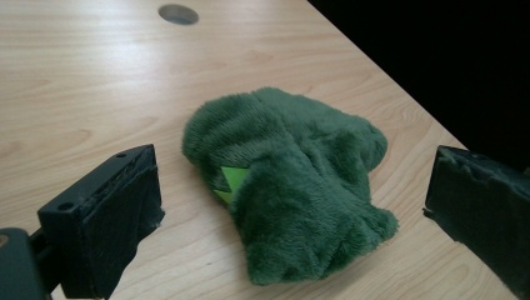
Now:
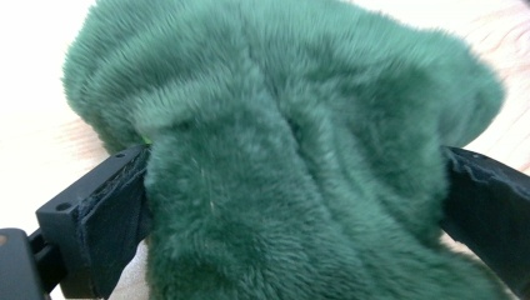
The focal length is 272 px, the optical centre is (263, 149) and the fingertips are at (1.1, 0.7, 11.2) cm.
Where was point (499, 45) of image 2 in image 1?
[392, 116]
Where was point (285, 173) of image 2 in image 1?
[310, 172]
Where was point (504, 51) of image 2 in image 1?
[395, 119]
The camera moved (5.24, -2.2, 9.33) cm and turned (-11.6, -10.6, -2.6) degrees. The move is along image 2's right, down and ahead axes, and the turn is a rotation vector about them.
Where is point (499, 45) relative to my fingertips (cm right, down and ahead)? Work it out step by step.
Match in image 1: (392, 116)
Lens distortion: small
With the camera's turn undone = (392, 116) rotated by (11.6, 10.6, 2.6) degrees = (472, 58)
Parallax in x = 472 - 499 = -27 px
Pixels from centre = 472 - 263 = 209 px
Depth = (focal length × move right - pixels from centre × move ahead) / parallax = (272 × 5.24 - 209 × 9.33) / (-27) = (1425.28 - 1949.97) / (-27) = -524.69 / (-27) = 19.4 cm
Right of the camera ≈ 17.0 cm
Down from the camera ≈ -7.5 cm
Offset = (right, down, depth) - fingertips = (17.0, -7.5, 19.4) - (1.1, 0.7, 11.2) = (15.9, -8.2, 8.2) cm
Between the fingers? no
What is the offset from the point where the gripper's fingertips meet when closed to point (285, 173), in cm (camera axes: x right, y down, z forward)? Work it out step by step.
Match in image 1: (310, 172)
Lens distortion: small
With the camera's turn undone = (310, 172) rotated by (11.6, 10.6, 2.6) degrees = (365, 120)
Parallax in x = 365 - 285 = 80 px
Pixels from centre = 365 - 263 = 102 px
Depth = (focal length × move right - pixels from centre × move ahead) / parallax = (272 × 5.24 - 102 × 9.33) / 80 = (1425.28 - 951.66) / 80 = 473.62 / 80 = 5.9 cm
Right of the camera = (x - centre x) × depth / focal length = (285 - 263) × 5.9 / 272 = 0.5 cm
Down from the camera = (y - centre y) × depth / focal length = (173 - 149) × 5.9 / 272 = 0.5 cm
Offset = (right, down, depth) - fingertips = (0.5, 0.5, 5.9) - (1.1, 0.7, 11.2) = (-0.6, -0.2, -5.3) cm
Between the fingers? maybe
